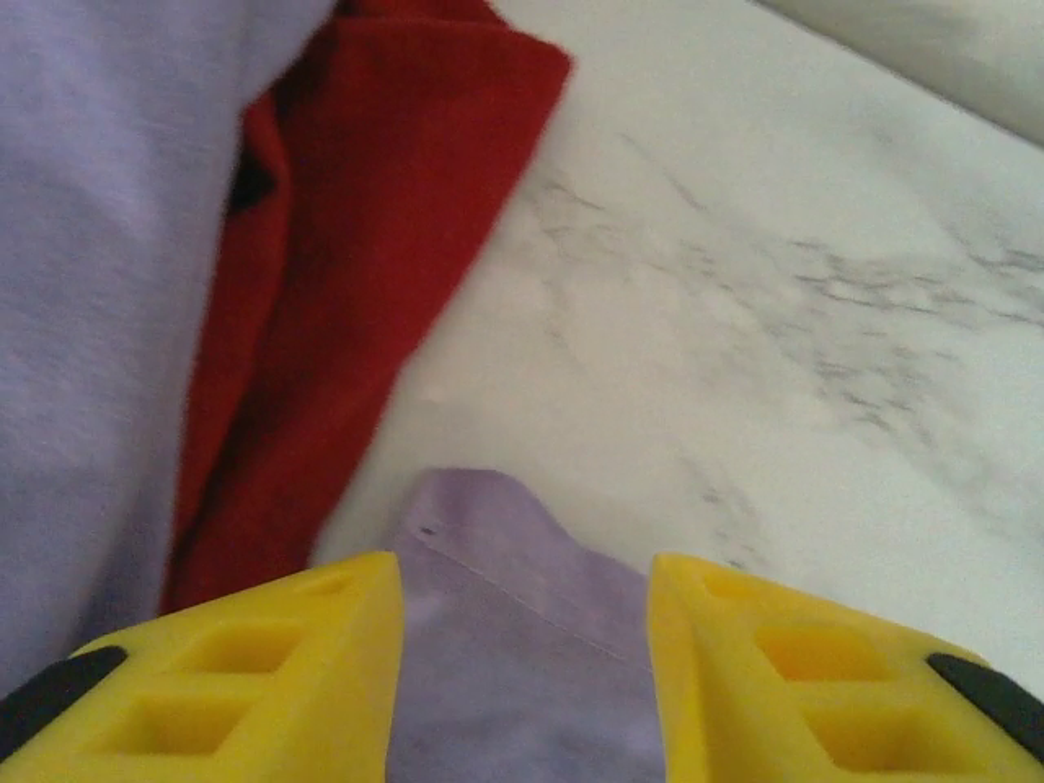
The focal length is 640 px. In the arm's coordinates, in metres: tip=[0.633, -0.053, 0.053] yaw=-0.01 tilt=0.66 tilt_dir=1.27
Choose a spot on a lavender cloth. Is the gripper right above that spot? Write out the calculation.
Lavender cloth: pixel (527, 677)
Where the gripper would land: (494, 558)
Error right in the picture ≈ 0.006 m
Error up in the picture ≈ -0.022 m
Picture right, in the arm's axes = (cos(yaw), sin(yaw)) = (cos(-0.01), sin(-0.01)) = (1.000, -0.010)
Picture up, in the arm's axes = (-sin(yaw), cos(yaw)) = (0.010, 1.000)
Move = error right × picture right + error up × picture up = 0.006 × (1.000, -0.010) + (-0.022) × (0.010, 1.000) = (0.006, -0.022) m
New position = tip + move = (0.633, -0.053) + (0.006, -0.022) = (0.639, -0.075) m
Distance to move = √(0.006² + (-0.022)²) = 0.023 m
Lined up (within 0.02 m)? 0.023 ≥ 0.02, so no
